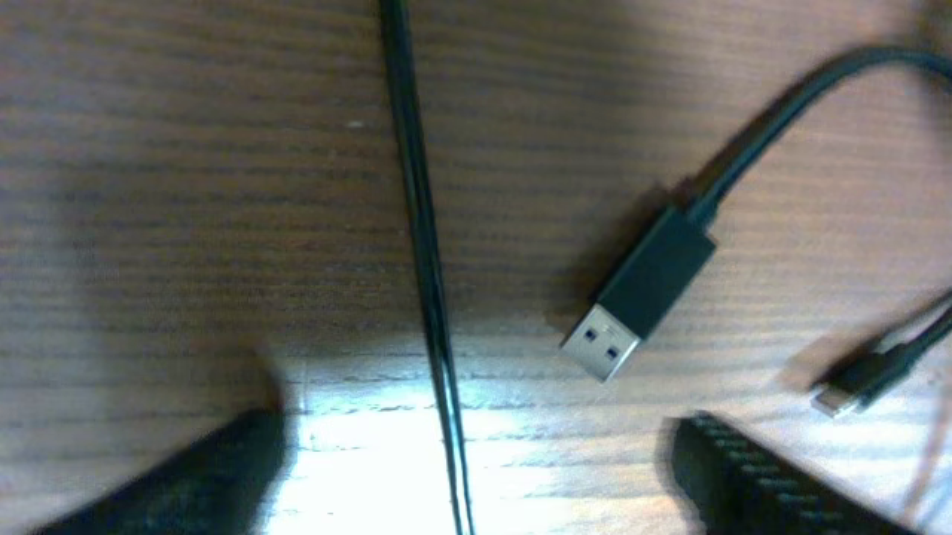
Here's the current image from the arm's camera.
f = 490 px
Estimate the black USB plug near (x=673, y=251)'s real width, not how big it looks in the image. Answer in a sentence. The true width of the black USB plug near (x=673, y=251) is 0.5 inches.
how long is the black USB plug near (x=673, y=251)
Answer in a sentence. The actual length of the black USB plug near (x=673, y=251) is close to 1.5 inches.
